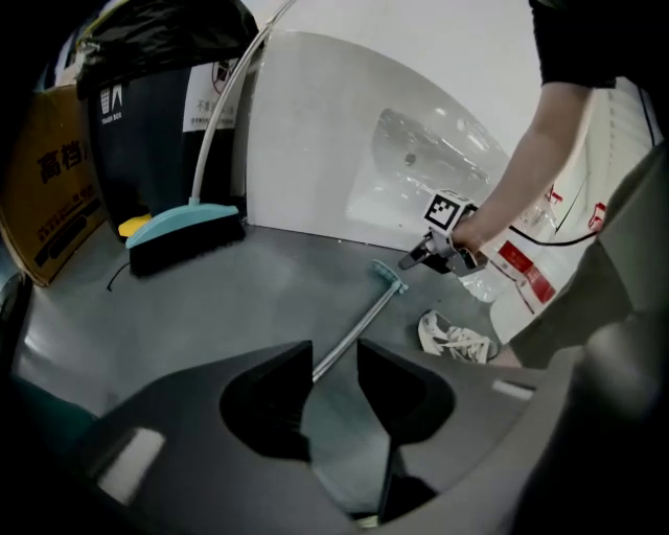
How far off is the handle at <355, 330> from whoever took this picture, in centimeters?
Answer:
29.0 cm
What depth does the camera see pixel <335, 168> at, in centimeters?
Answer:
35.5 cm
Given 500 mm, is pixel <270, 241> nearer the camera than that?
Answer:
Yep
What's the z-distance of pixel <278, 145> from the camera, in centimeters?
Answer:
29.8 cm
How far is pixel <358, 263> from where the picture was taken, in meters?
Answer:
0.447 m
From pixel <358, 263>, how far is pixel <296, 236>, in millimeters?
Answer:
197 mm
